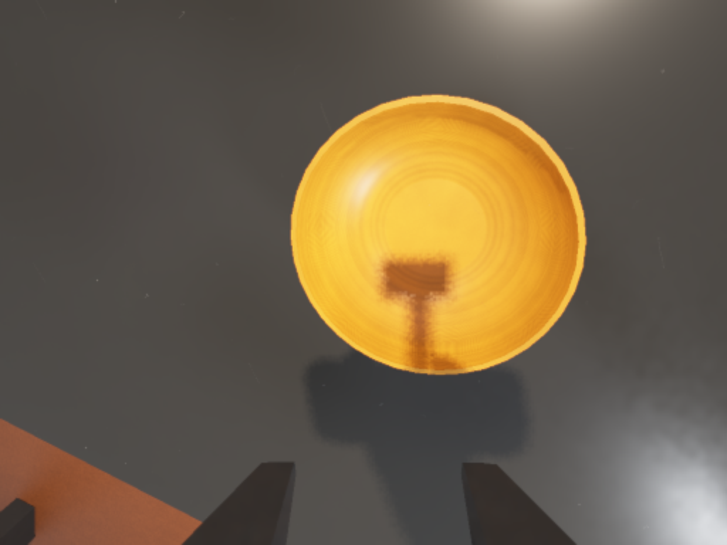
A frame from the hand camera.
lens-to-point <624, 415> distance (inches)	12
d(the bowl near <438, 234>, point <176, 351>) (inches)	10
measured depth of point <577, 217> (inches)	8
farther one between the bowl near <438, 234> and point <202, 378>	point <202, 378>
point <122, 104>/point <176, 351> closer to camera	point <122, 104>
distance from point <624, 415> to point <577, 217> (inches)	7
